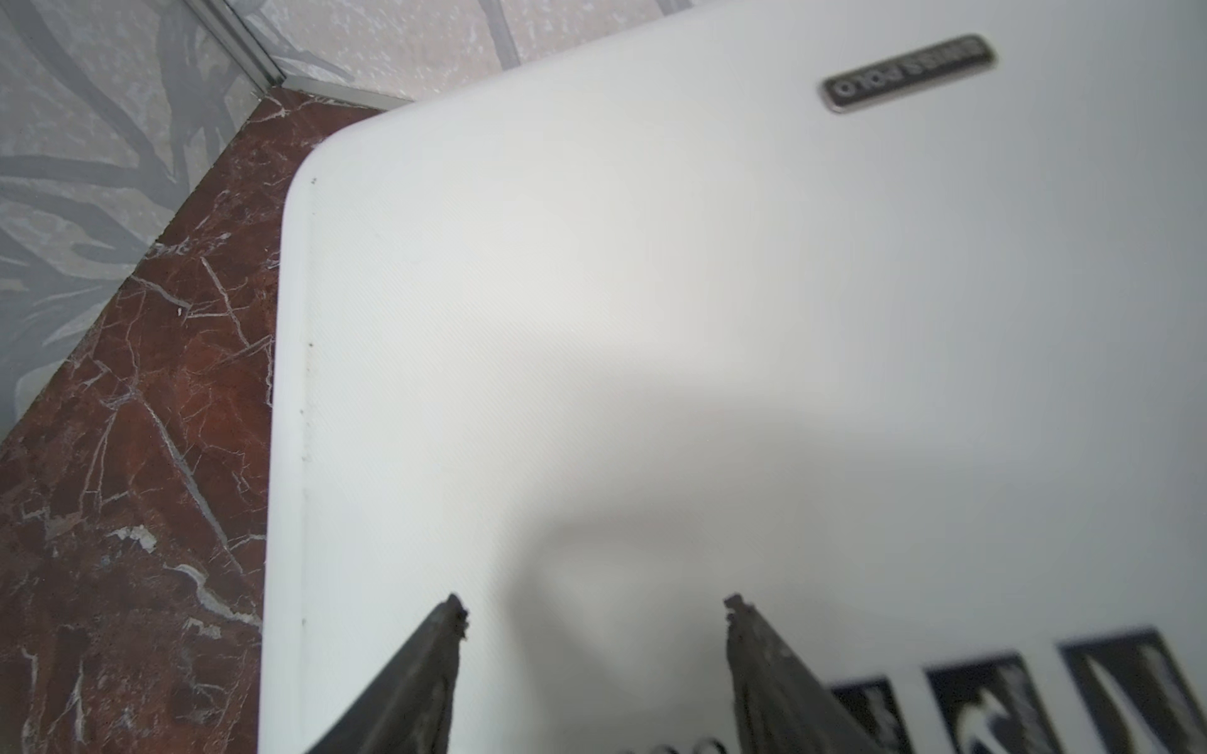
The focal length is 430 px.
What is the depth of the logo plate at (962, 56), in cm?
13.2
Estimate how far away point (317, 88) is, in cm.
54.9
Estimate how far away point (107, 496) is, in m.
0.39
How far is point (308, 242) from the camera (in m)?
0.16
